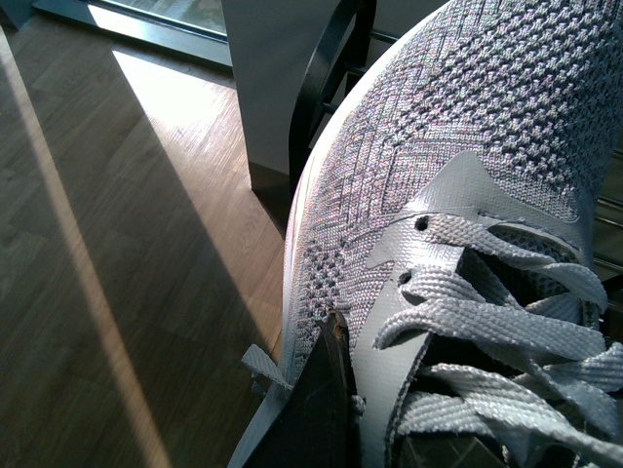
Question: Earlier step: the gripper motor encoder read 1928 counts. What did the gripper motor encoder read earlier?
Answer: The gripper motor encoder read 1928 counts.

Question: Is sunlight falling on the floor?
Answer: Yes, there are bright patches of sunlight on the floor.

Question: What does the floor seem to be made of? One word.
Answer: Wood

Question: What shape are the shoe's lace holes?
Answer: Small and round

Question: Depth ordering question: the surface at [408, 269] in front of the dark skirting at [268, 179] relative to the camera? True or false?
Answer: true

